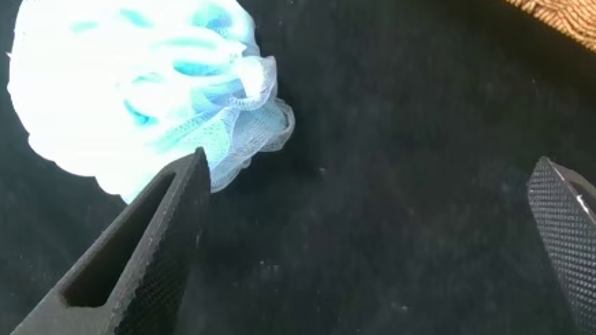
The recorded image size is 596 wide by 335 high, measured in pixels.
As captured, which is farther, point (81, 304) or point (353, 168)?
point (353, 168)

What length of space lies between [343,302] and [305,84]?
14.0cm

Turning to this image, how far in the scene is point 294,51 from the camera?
29.6 centimetres

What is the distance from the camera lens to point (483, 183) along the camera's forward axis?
24.2 cm

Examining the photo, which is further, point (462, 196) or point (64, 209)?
point (64, 209)

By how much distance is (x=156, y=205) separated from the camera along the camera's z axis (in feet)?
0.340

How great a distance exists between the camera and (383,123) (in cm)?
26.8

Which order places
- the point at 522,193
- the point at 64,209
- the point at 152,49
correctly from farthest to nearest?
the point at 64,209 > the point at 522,193 > the point at 152,49

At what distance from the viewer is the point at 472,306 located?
0.237 meters

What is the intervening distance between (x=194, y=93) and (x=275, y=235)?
0.113 m

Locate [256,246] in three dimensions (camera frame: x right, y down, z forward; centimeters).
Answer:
(-2.6, 5.2, 29.0)

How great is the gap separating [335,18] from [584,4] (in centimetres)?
14.2

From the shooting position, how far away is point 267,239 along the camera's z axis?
287 mm

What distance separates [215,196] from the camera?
0.305 metres

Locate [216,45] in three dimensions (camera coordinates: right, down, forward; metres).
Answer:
(-0.038, -0.058, 0.220)

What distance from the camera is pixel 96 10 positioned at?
21.4cm

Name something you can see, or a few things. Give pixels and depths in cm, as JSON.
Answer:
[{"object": "pouf", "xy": [134, 64], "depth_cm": 20.9}]

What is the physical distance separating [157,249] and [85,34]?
16.0cm
